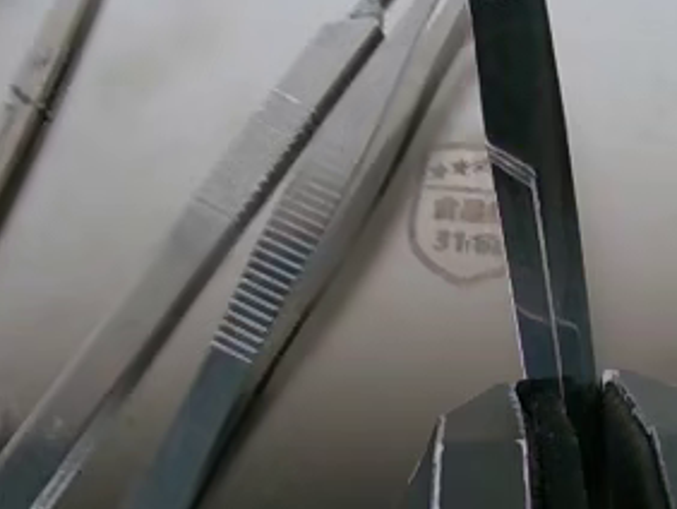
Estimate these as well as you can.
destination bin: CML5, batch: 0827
is the spot at (457, 241) nearer to camera compared to the spot at (622, 404)
Answer:
nope
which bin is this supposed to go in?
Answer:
bin CML5
I need to know if the spot at (579, 289) is closer than 4.9 cm to the camera.
Answer:
nope
Determine whether the thin steel instrument at (514, 90) is located at a distance greater than 20 cm from the camera.
Answer:
nope
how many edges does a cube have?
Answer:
twelve edges
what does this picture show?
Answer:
it's a close-up of slim metal tools, including what look like tweezers with ridged grips, lying on a smooth metallic surface with dark gripper jaws at the bottom right.
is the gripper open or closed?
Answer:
it looks nearly closed, with the jaws close together.
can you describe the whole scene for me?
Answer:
a few slim silver tools lie diagonally on a smooth, greyish metal surface, and one has clear ridges across its grip. on the right, a dark, shiny strip runs down to the gripper's jaws. partly behind that strip is a faint shield-shaped mark with stars and writing.
